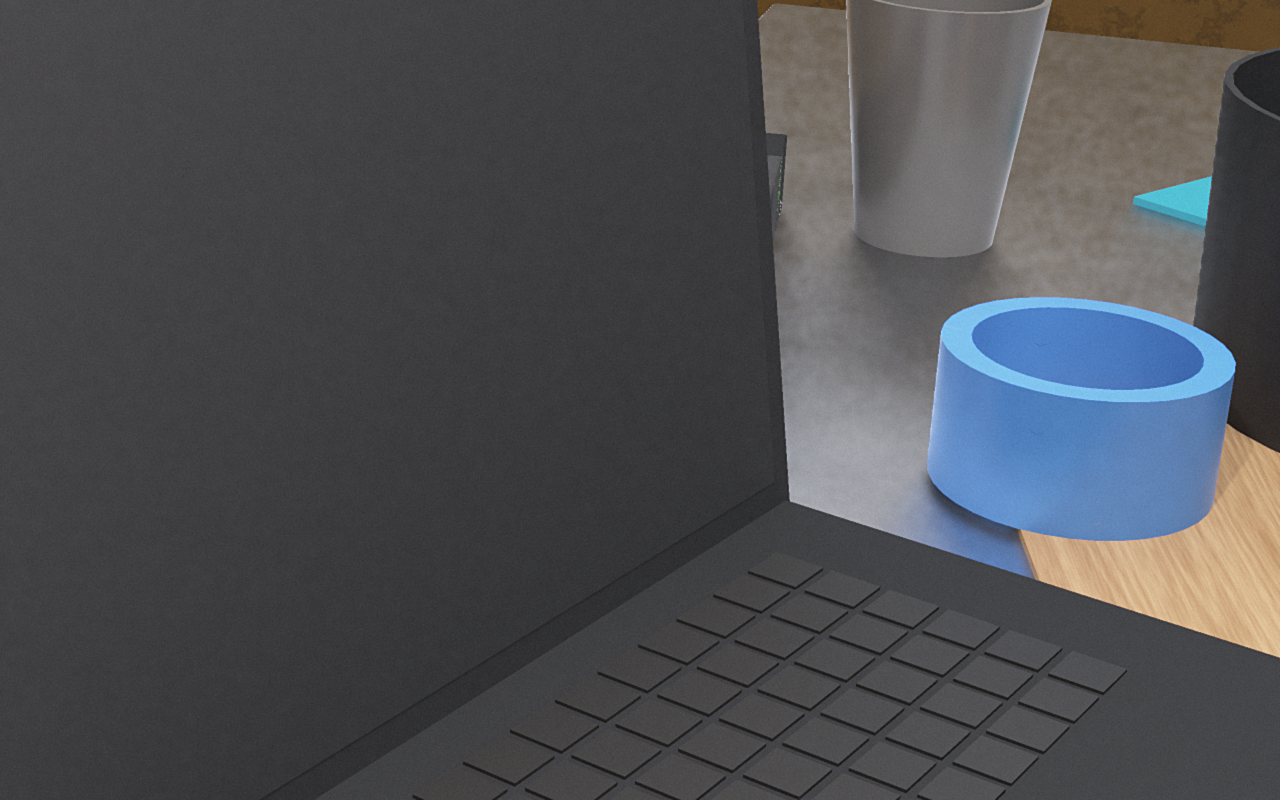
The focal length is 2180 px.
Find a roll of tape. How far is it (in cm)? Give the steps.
Pixel: (1074, 433)
Edges: (934, 401), (1223, 437)
Apparent span = √((1223 - 934)² + (437 - 401)²) = 291 px
True span ≈ 9.3 cm
Distance = focal length × true span / apparent span = 2180 × 9.3 / 291 = 69.7 cm
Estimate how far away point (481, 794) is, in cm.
51.9
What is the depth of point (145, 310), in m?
0.455
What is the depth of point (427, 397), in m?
0.534
